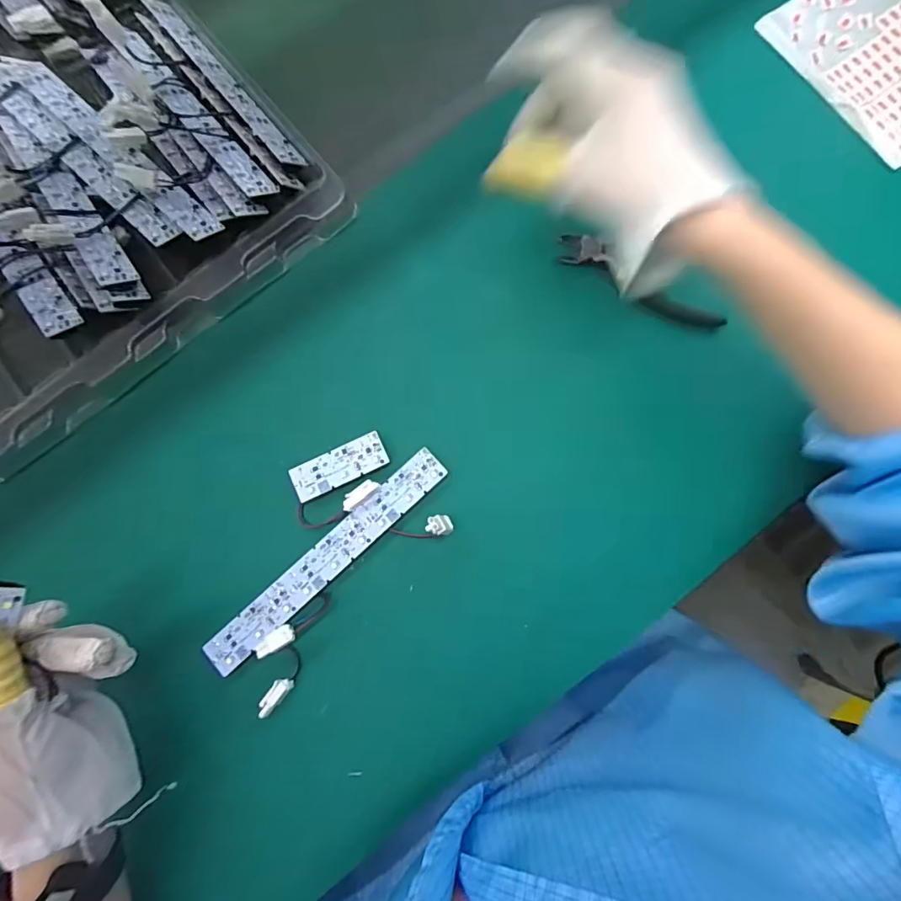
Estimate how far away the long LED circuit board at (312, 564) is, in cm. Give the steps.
Opposite edges: (212, 664), (437, 459)
Real size ≈ 20.2 cm
Size in pixels = √((437 − 212)² + (664 − 459)²) = 304 px
Focal length ≈ 500 px
Depth = focal length × real size / size in pixels = 500 × 20.2 / 304 = 33.2 cm
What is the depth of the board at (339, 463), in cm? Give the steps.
Opposite edges: (293, 488), (384, 445)
Real size ≈ 6.8 cm
Size in pixels = √((384 − 293)² + (488 − 445)²) = 101 px
Depth = focal length × real size / size in pixels = 500 × 6.8 / 101 = 33.7 cm
